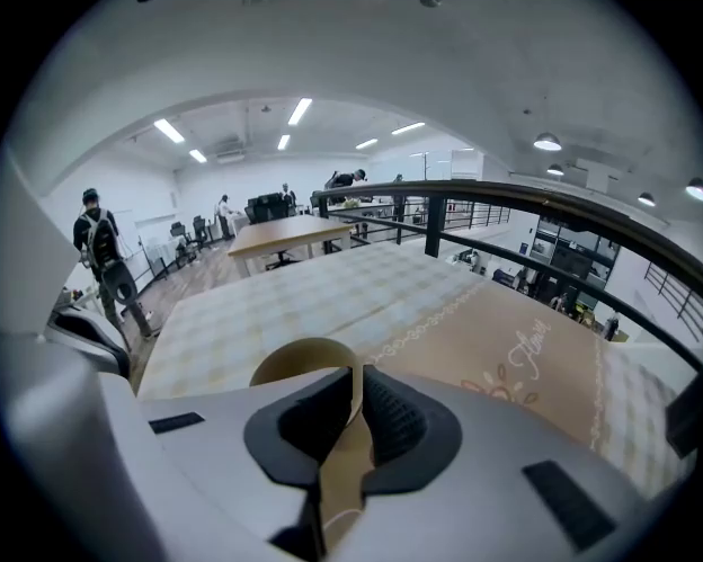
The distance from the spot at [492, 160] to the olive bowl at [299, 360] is 6173 millimetres.
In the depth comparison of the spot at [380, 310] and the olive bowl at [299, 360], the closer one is the olive bowl at [299, 360].
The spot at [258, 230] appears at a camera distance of 1364 millimetres.
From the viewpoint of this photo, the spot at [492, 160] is 3333 millimetres away.
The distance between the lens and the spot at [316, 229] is 1149 millimetres.
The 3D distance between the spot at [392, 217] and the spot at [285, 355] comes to 3142 millimetres.
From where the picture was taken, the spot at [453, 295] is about 345 millimetres away.
